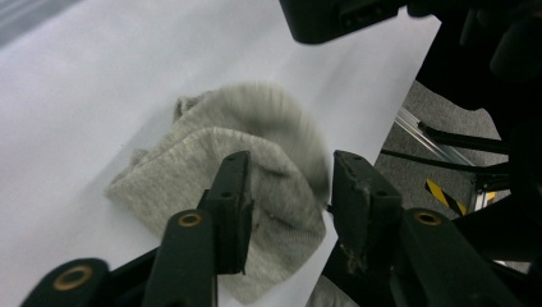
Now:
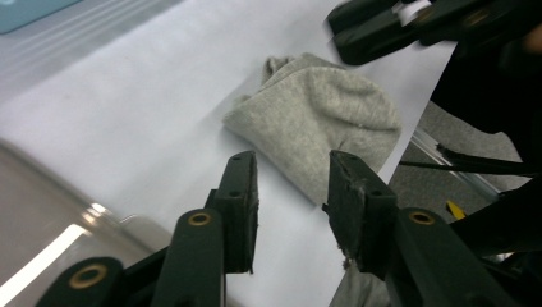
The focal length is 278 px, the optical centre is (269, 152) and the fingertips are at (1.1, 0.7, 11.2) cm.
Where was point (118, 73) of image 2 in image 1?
out of view
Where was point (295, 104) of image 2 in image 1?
[193, 178]
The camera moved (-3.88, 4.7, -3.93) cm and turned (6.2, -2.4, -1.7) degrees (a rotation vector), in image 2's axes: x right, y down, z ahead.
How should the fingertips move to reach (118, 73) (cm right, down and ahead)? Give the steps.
In image 1: out of view, so can't triangulate
Estimated depth ≈ 16.2 cm
Right of the camera = (x − centre x) × depth / focal length = (118 − 269) × 16.2 / 278 = -8.8 cm
Down from the camera = (y − centre y) × depth / focal length = (73 − 152) × 16.2 / 278 = -4.6 cm
Offset = (right, down, depth) − fingertips = (-8.8, -4.6, 16.2) − (1.1, 0.7, 11.2) = (-9.9, -5.3, 5.0) cm
Between the fingers? no
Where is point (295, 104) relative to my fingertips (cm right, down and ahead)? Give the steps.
In image 1: (193, 178)
Lens distortion: small
Without the rotation = (193, 178) rotated by (-6.2, 2.4, 1.7) degrees = (203, 206)
Shift in y = 206 − 104 = 102 px
Pixels from centre = 206 − 152 = 54 px
Depth = (focal length × move down − pixels from centre × move ahead) / shift = (278 × 4.7 − 54 × (-3.93)) / 102 = (1306.6 − (-212.22)) / 102 = 1518.82 / 102 = 14.9 cm
Right of the camera = (x − centre x) × depth / focal length = (295 − 269) × 14.9 / 278 = 1.4 cm
Down from the camera = (y − centre y) × depth / focal length = (104 − 152) × 14.9 / 278 = -2.6 cm
Offset = (right, down, depth) − fingertips = (1.4, -2.6, 14.9) − (1.1, 0.7, 11.2) = (0.3, -3.3, 3.7) cm
Between the fingers? no
